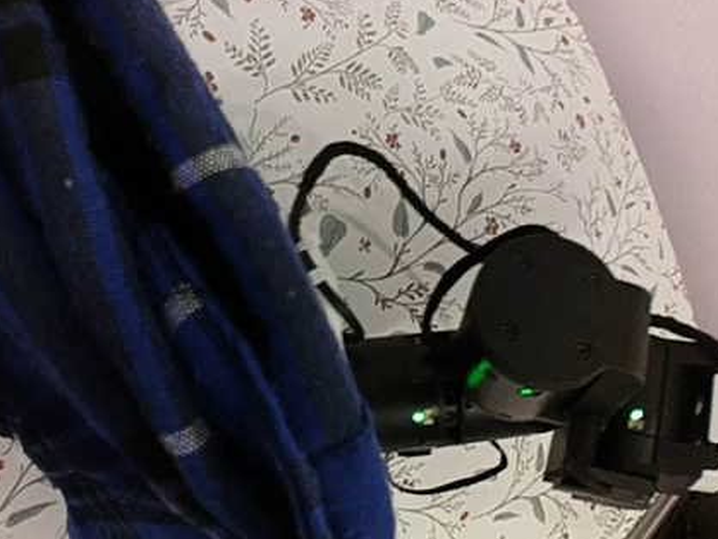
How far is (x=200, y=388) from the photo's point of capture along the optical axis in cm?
7.9

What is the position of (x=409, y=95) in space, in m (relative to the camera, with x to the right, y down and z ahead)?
(0.039, -0.135, 0.439)

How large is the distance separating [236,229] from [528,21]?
1.915 ft

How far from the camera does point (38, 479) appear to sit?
0.807ft

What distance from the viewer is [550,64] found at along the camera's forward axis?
0.563 meters

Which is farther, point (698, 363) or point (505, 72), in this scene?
point (505, 72)

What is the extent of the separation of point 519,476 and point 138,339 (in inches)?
15.76

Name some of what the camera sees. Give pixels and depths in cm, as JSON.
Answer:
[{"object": "cloth", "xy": [114, 311], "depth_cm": 7.4}]

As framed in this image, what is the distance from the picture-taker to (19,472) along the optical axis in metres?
0.242

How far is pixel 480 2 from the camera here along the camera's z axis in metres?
0.523

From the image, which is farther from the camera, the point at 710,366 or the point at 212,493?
the point at 710,366

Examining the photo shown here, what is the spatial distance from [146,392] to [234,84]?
12.45 inches

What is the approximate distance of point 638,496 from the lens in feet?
0.774

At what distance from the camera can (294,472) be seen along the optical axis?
0.244ft

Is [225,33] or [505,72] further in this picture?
[505,72]

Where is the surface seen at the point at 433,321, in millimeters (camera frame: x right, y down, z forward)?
(51, 36, 400)

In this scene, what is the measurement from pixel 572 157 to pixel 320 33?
0.284 meters

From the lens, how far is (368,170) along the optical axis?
0.400 metres
